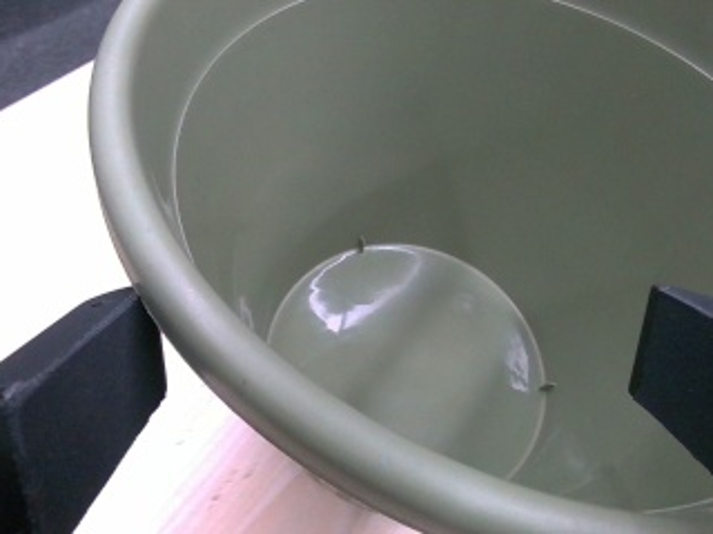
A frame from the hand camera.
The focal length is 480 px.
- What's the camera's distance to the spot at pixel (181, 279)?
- I'd say 0.077 metres.
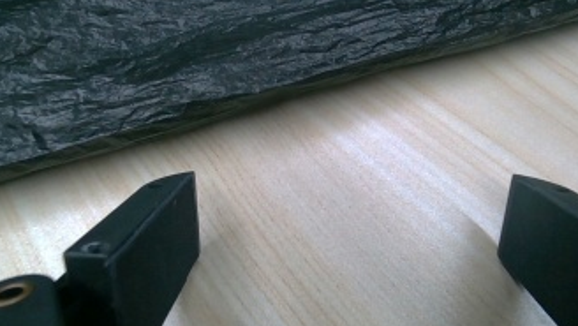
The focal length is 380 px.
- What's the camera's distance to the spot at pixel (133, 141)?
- I'd say 0.136 metres.
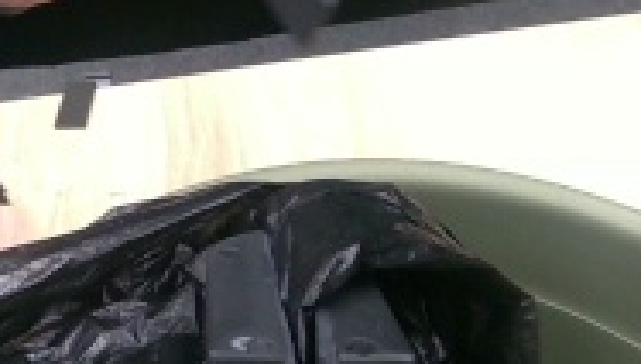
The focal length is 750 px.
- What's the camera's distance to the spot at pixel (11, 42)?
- I'd say 1.244 metres.
